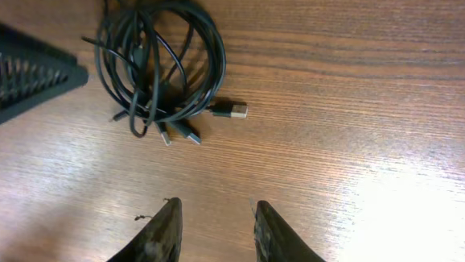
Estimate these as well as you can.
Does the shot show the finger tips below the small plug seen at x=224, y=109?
yes

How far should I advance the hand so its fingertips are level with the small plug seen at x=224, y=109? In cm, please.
14.2 cm

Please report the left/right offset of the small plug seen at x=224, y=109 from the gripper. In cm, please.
0.2 cm to the right

